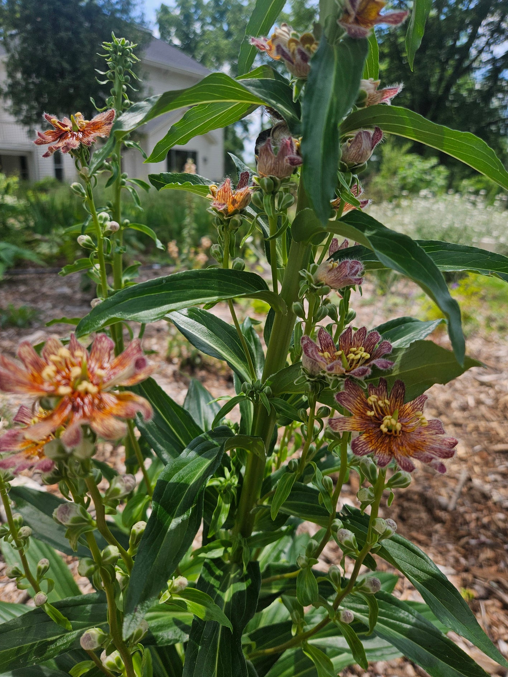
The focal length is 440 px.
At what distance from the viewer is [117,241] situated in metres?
1.52

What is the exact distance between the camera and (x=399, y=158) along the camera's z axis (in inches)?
492

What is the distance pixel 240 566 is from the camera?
1.23 meters

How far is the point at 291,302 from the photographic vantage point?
1.00 metres

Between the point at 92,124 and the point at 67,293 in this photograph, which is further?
the point at 67,293

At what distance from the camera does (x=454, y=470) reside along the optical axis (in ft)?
8.85

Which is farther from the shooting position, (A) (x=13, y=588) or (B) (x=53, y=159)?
(B) (x=53, y=159)

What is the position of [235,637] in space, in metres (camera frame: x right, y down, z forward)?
(-0.05, 0.73, 1.07)

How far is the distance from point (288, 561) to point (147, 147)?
16.4 meters

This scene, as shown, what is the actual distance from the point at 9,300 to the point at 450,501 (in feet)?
16.0

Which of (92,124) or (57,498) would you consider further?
(57,498)

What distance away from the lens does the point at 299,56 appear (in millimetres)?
761

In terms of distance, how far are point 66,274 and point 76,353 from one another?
924 mm

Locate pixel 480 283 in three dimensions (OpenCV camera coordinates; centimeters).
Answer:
(298, -73, 579)

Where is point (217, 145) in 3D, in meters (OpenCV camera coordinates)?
(-1.75, -9.25, 21.00)

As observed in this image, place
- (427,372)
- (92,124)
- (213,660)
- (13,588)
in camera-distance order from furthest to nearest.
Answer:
(13,588)
(92,124)
(213,660)
(427,372)

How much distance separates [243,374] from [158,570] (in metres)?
0.49

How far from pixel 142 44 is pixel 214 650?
52.4 ft

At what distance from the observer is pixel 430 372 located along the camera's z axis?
2.56ft

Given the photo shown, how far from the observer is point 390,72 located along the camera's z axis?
20901 mm

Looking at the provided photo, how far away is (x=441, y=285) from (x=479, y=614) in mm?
1825

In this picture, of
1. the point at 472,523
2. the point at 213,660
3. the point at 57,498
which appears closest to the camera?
the point at 213,660

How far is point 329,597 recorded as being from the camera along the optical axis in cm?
126
